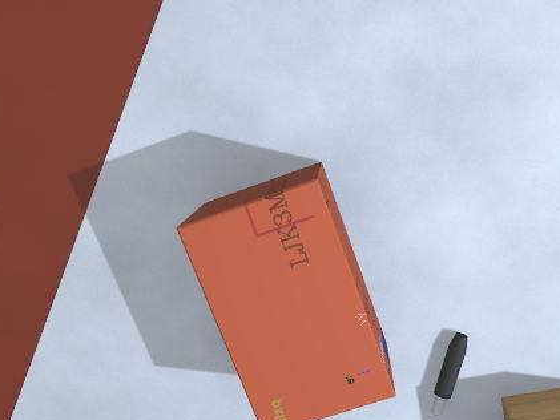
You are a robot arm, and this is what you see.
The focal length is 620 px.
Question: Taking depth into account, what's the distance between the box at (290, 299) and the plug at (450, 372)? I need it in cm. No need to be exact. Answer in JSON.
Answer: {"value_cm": 10}

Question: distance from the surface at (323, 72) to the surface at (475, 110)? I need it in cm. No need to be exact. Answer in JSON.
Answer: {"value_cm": 7}

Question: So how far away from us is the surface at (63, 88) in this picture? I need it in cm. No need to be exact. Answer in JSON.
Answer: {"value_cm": 29}

